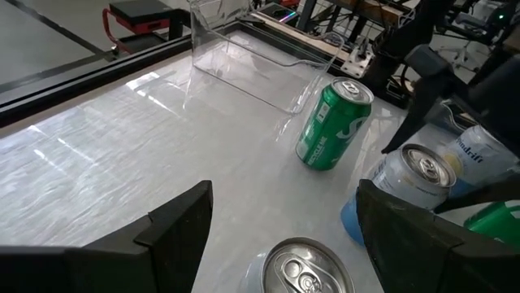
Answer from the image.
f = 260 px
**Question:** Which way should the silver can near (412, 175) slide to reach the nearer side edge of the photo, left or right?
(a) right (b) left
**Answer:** a

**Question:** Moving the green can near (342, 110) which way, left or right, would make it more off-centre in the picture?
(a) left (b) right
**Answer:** b

